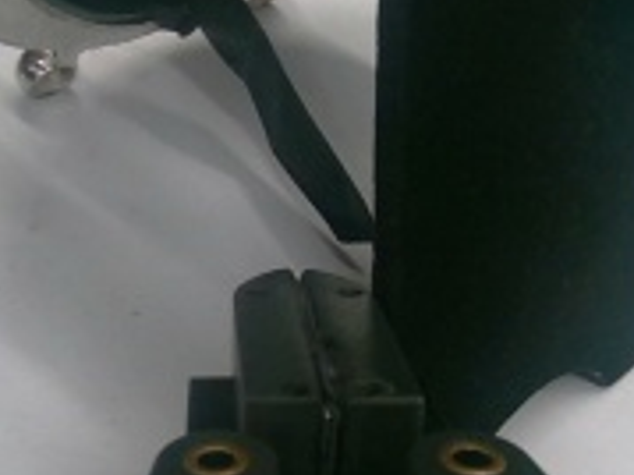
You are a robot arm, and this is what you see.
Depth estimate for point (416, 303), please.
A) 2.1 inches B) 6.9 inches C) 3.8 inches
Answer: C
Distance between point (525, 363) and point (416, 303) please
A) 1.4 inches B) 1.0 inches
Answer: B
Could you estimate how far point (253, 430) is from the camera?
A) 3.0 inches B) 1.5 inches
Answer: A
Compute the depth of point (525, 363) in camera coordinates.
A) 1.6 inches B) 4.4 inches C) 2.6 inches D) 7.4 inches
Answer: B
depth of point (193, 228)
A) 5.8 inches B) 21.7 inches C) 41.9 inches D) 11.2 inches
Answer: A
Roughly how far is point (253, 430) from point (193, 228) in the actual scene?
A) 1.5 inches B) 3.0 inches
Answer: B
